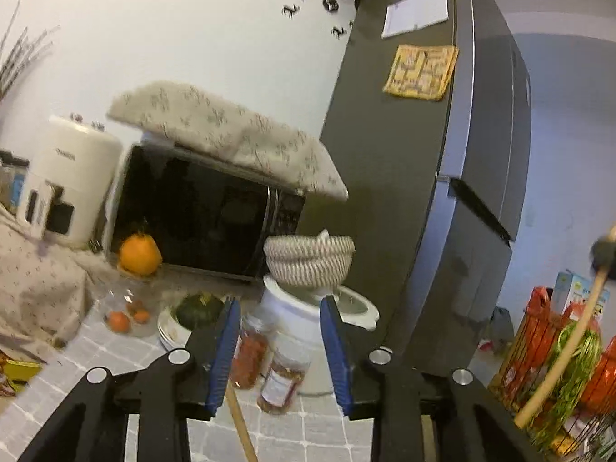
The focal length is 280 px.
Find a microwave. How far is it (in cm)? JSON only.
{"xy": [210, 214], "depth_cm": 60.5}
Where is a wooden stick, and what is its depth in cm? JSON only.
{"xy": [241, 426], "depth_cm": 18.3}
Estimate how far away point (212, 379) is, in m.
0.073
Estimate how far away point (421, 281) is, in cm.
58.4
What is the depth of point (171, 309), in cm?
50.0
